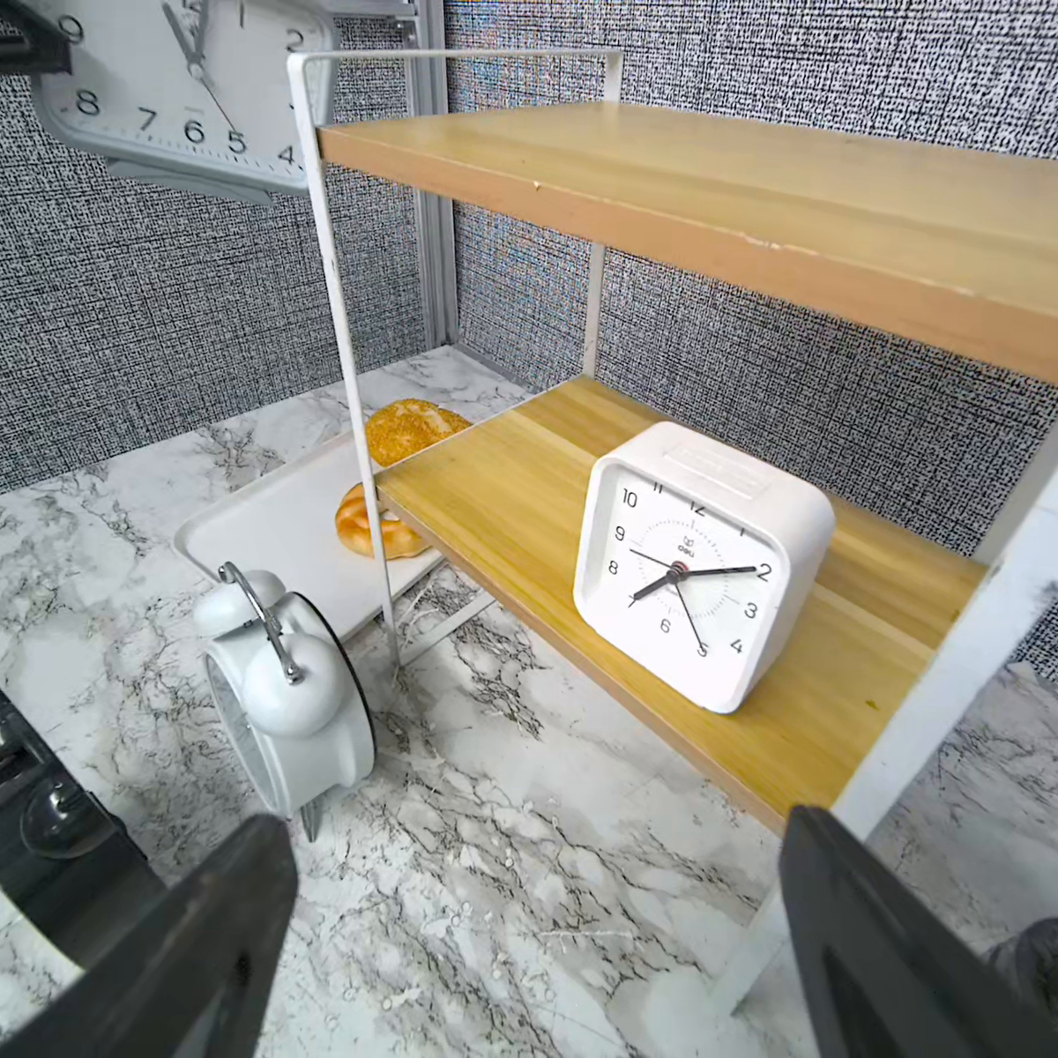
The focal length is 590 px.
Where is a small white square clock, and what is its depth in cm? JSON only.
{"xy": [709, 531], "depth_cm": 22.7}
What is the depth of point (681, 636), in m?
0.26
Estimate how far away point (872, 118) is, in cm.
45.4
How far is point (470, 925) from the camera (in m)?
0.33
